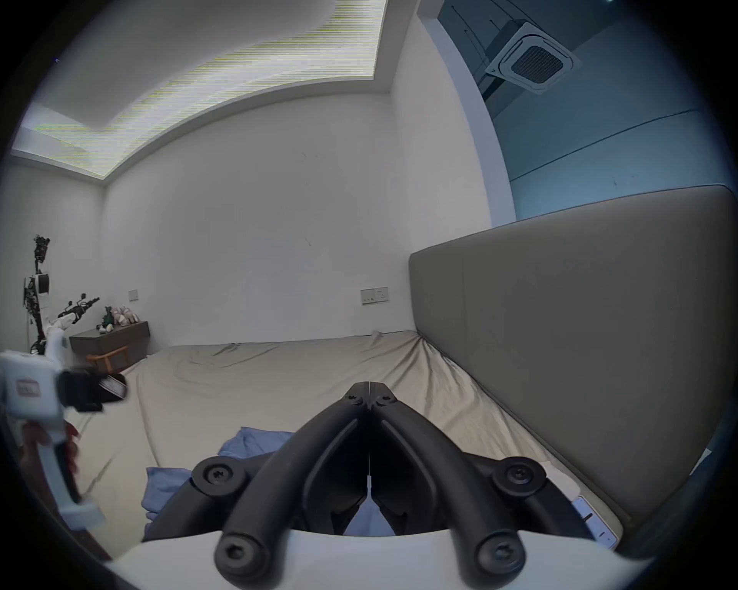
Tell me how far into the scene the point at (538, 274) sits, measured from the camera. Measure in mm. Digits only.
354
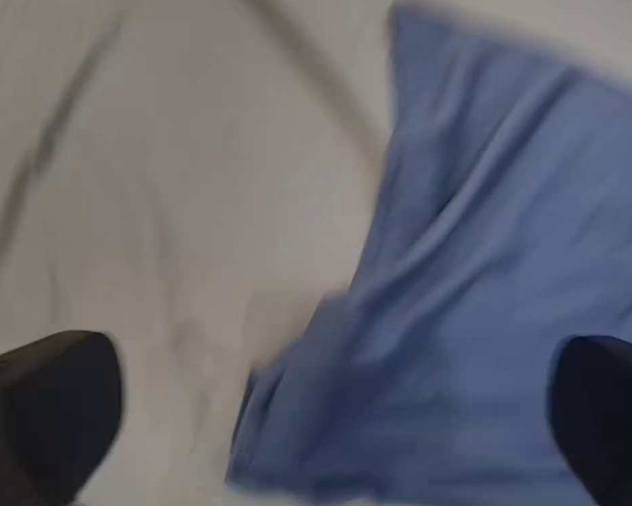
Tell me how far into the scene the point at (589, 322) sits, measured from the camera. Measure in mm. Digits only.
238
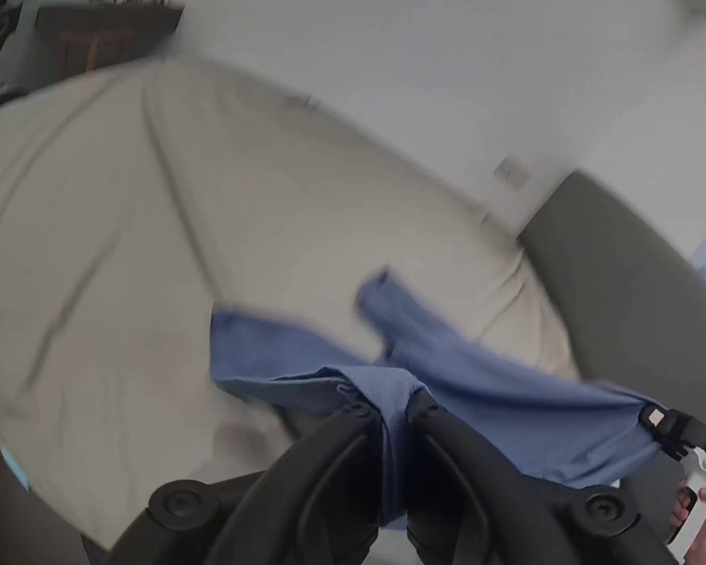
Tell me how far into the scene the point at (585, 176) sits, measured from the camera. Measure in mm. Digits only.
999
